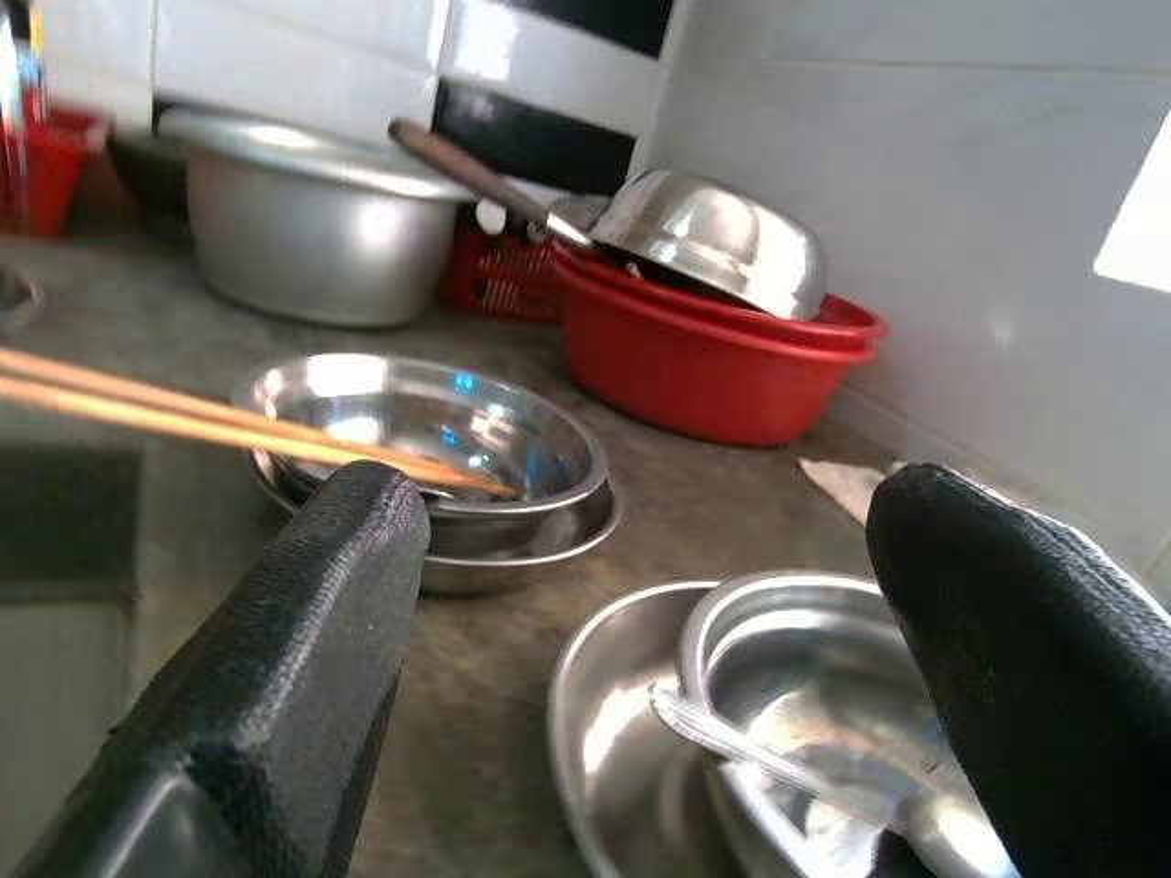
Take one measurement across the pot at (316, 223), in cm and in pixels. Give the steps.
True span ≈ 19.1 cm
Edge pixels: (187, 204), (451, 244)
Span in the image = √((451 - 187)² + (244 - 204)²) = 267 px
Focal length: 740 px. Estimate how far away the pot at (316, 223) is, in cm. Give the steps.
Distance = focal length · true span / span in the image = 740 · 19.1 / 267 = 52.9 cm
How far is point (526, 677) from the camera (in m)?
0.259
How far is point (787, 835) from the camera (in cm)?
16.2
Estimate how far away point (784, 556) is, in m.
0.407
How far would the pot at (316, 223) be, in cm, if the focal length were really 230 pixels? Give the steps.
Distance = focal length · true span / span in the image = 230 · 19.1 / 267 = 16.5 cm
